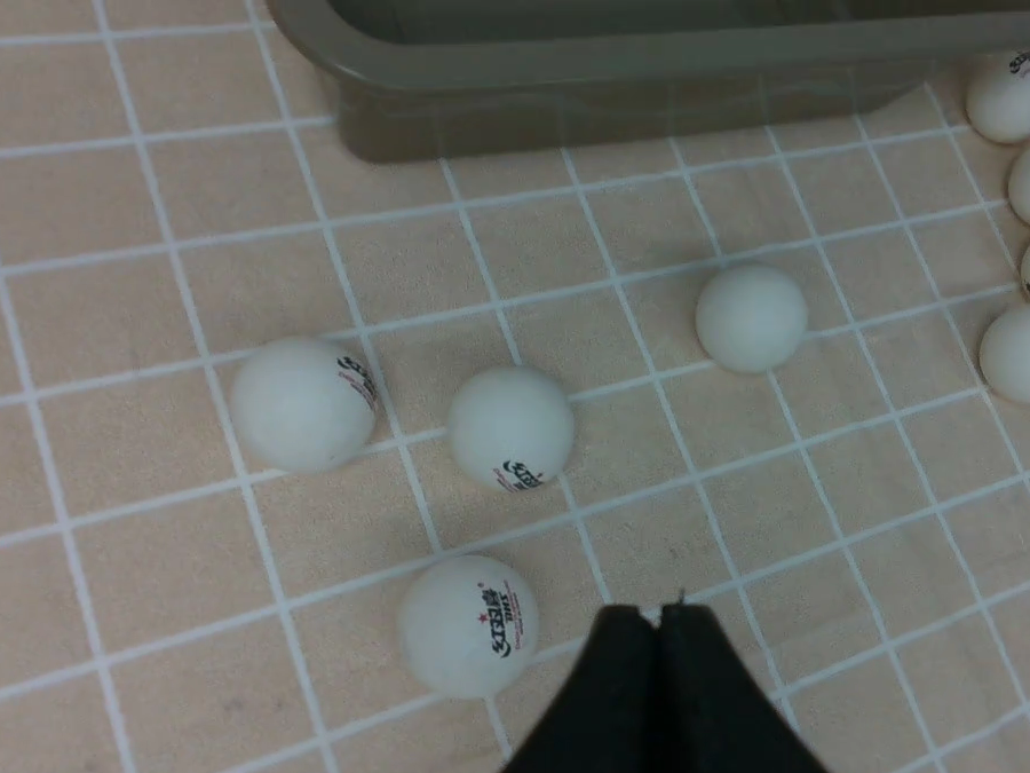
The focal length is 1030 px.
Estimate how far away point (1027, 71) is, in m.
0.470
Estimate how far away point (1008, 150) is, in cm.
49.9
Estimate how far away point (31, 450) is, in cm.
29.4
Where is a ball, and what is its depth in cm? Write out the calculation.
Location: (303, 393)
Opposite edges: (244, 365), (363, 444)
Span in the image = √((363 - 244)² + (444 - 365)²) = 143 px
True span ≈ 3.9 cm
Distance = focal length × true span / span in the image = 1030 × 3.9 / 143 = 28.1 cm
